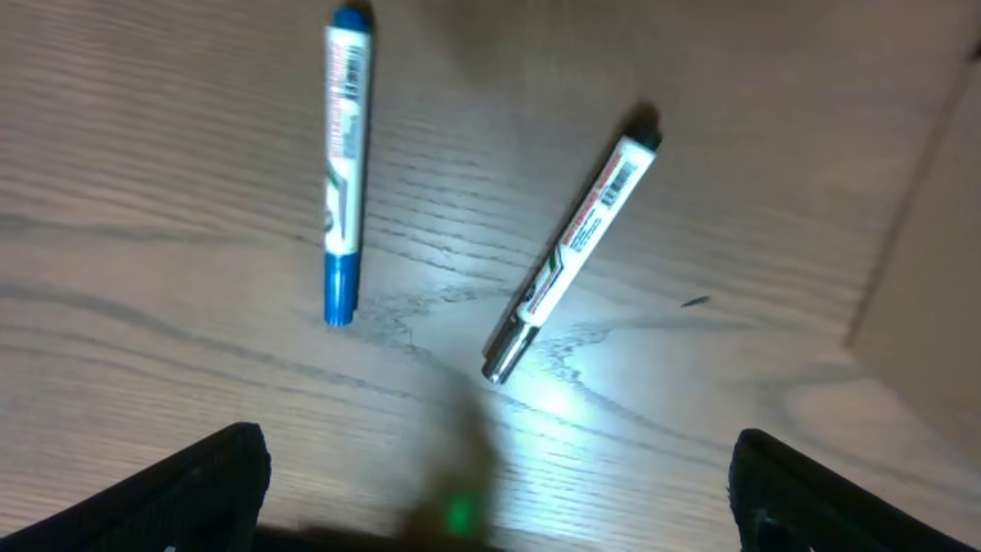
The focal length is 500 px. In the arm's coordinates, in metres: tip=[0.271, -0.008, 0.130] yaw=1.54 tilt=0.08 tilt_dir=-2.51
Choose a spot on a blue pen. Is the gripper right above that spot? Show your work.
Blue pen: pixel (345, 169)
Going straight down, the gripper lands at: (508, 228)
Offset right in the picture ≈ -0.070 m
Offset up in the picture ≈ 0.028 m
Picture right, in the arm's axes = (cos(yaw), sin(yaw)) = (cos(1.54), sin(1.54)) = (0.031, 1.000)
Picture up, in the arm's axes = (-sin(yaw), cos(yaw)) = (-1.000, 0.031)
Move = offset right × picture right + offset up × picture up = -0.070 × (0.031, 1.000) + 0.028 × (-1.000, 0.031) = (-0.030, -0.069) m
Goal = tip + move = (0.271, -0.008) + (-0.030, -0.069) = (0.241, -0.077) m
Length of the move = √((-0.030)² + (-0.069)²) = 0.075 m
Lined up (within 0.02 m)? 0.075 ≥ 0.02, so no
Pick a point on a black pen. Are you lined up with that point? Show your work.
Black pen: pixel (570, 244)
Going straight down, the gripper lands at: (508, 228)
Offset right in the picture ≈ 0.027 m
Offset up in the picture ≈ -0.002 m
Picture right, in the arm's axes = (cos(yaw), sin(yaw)) = (cos(1.54), sin(1.54)) = (0.031, 1.000)
Picture up, in the arm's axes = (-sin(yaw), cos(yaw)) = (-1.000, 0.031)
Move = offset right × picture right + offset up × picture up = 0.027 × (0.031, 1.000) + (-0.002) × (-1.000, 0.031) = (0.003, 0.027) m
Goal = tip + move = (0.271, -0.008) + (0.003, 0.027) = (0.274, 0.019) m
Length of the move = √(0.003² + 0.027²) = 0.027 m
Lined up (within 0.02 m)? 0.027 ≥ 0.02, so no
